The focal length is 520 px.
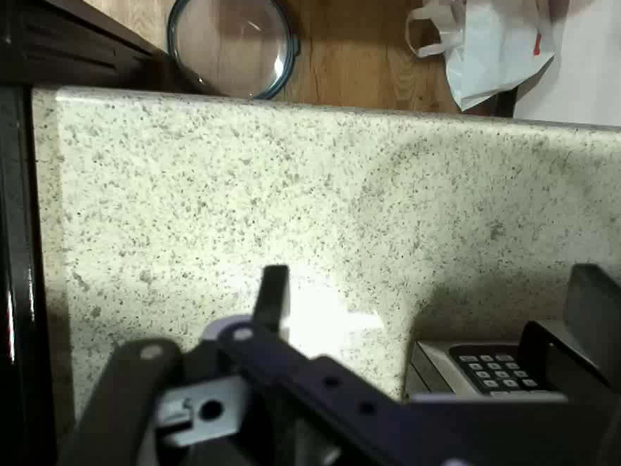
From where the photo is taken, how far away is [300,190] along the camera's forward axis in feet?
1.63

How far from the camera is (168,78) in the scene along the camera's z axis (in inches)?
49.46

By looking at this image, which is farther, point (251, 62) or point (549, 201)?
point (251, 62)

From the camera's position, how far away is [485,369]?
46.9cm

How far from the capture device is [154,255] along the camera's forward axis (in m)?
0.49

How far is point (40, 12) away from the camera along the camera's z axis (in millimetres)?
473

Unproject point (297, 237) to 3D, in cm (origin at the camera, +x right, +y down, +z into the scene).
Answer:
(-1.2, 0.4, 50.7)

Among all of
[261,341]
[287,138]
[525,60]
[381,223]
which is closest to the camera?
[261,341]

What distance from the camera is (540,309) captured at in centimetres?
57.2

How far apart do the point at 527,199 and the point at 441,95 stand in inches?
35.12

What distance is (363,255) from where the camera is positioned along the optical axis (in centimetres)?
52.3

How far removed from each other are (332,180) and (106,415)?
1.377 ft

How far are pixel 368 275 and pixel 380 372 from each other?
0.11m

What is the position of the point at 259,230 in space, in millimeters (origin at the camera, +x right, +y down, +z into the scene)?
(-49, -3, 500)

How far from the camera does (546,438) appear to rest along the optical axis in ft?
0.28

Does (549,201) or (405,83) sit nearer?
(549,201)

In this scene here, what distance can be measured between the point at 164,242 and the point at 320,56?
0.93 meters

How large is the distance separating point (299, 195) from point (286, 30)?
88.1 centimetres

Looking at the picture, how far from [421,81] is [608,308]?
129.2cm

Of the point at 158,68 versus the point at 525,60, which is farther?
the point at 158,68

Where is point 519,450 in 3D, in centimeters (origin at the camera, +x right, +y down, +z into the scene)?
(3.4, 3.5, 8.2)

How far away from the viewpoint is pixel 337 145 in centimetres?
49.1

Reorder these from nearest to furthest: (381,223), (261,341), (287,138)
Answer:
(261,341)
(287,138)
(381,223)
